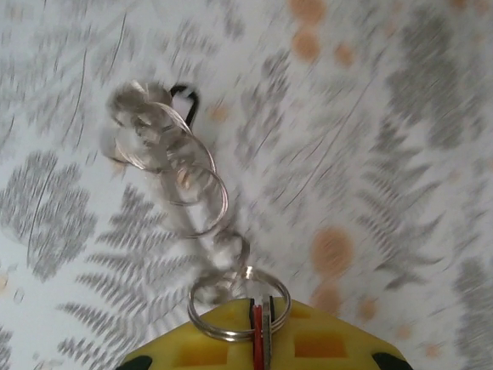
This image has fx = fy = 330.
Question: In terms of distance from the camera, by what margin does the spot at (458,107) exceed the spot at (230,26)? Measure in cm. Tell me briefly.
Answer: About 7.4 centimetres further away.

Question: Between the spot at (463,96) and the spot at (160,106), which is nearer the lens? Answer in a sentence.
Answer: That would be the spot at (160,106).

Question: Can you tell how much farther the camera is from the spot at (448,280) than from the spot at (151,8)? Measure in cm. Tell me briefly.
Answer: Around 5.5 centimetres, I think.

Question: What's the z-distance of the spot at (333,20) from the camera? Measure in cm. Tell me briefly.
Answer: 30.2 centimetres from the camera.

